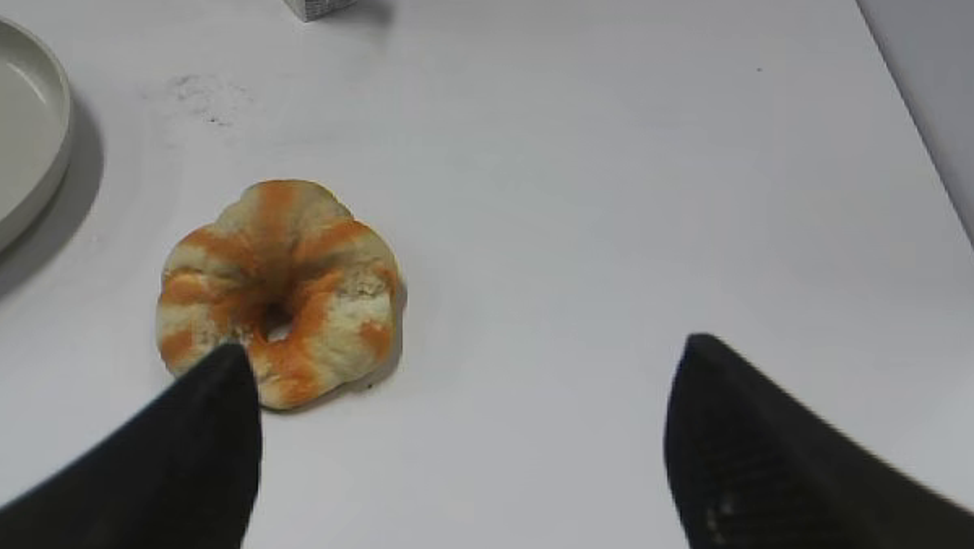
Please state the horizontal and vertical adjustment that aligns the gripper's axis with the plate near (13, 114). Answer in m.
Left by 0.237 m, down by 0.044 m
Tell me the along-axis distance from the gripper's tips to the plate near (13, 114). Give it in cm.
32.4 cm
